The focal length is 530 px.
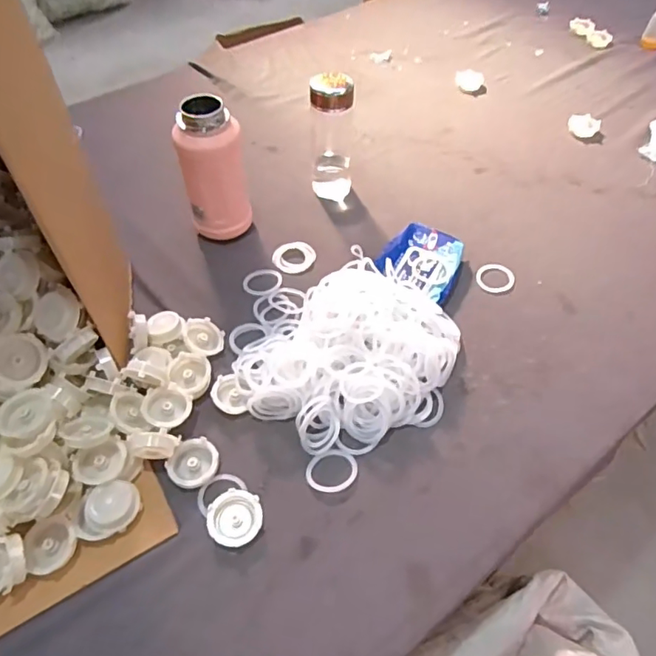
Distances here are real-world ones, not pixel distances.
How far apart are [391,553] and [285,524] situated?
0.396ft

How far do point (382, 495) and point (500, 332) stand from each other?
0.308 metres

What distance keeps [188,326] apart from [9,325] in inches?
8.53

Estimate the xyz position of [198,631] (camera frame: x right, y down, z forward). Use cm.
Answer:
(-12.9, 30.3, 53.2)

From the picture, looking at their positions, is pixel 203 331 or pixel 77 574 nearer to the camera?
pixel 77 574

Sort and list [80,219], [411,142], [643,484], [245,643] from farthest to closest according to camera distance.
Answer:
[643,484] > [411,142] > [80,219] > [245,643]

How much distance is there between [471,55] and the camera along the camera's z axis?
1364 mm

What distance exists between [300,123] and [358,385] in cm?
69.8

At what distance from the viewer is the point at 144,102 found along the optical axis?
1.162m

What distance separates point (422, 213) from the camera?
0.938 metres

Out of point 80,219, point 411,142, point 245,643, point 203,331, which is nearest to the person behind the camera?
point 245,643

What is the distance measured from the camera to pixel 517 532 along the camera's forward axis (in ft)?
1.935

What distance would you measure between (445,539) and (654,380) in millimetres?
363

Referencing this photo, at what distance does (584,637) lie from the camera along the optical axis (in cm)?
67.5

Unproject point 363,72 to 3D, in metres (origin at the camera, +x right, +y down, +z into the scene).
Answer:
(0.085, -0.602, 1.261)

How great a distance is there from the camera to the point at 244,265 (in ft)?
2.808

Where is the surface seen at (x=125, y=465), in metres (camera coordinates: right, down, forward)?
(-0.234, 0.158, 0.618)

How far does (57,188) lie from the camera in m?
0.554

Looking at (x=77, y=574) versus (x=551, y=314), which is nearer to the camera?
(x=77, y=574)

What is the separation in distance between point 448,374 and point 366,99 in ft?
2.424

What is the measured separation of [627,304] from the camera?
0.814m

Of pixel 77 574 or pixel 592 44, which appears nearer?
pixel 77 574

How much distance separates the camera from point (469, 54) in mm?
1366
